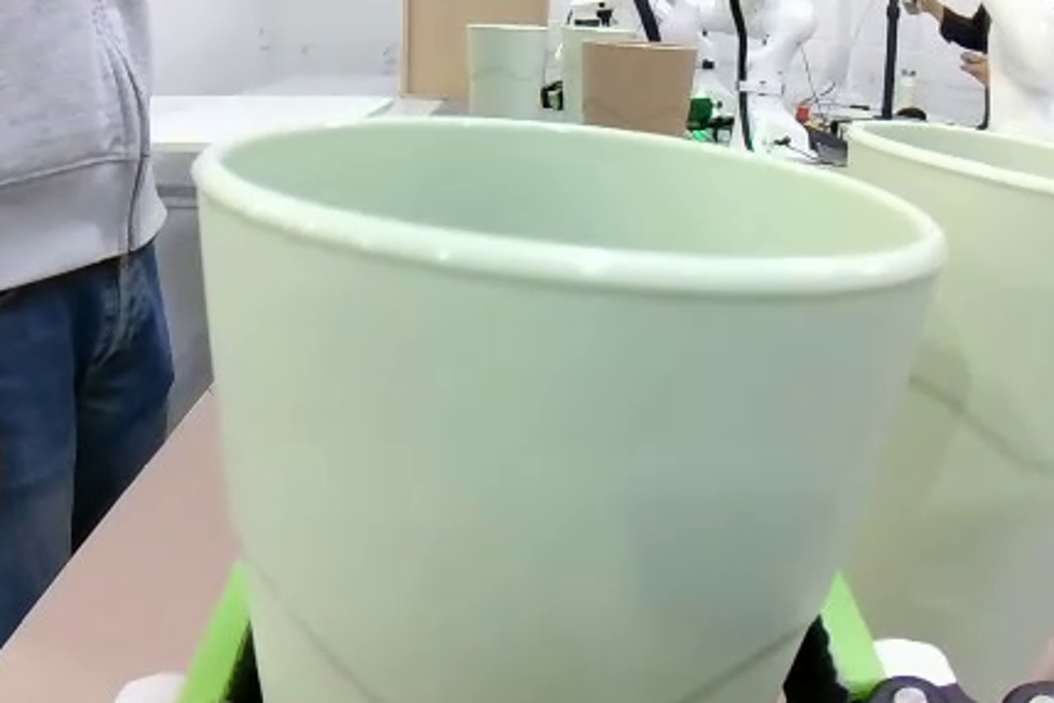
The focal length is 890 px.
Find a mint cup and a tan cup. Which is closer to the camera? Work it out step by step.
Mint cup: at (563, 384), depth ≈ 6.1 cm
Tan cup: at (632, 79), depth ≈ 61.4 cm
Comparison: 6.1 < 61.4
Answer: mint cup
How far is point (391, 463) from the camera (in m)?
0.067
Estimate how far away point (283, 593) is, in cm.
8.2
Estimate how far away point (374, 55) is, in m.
3.634
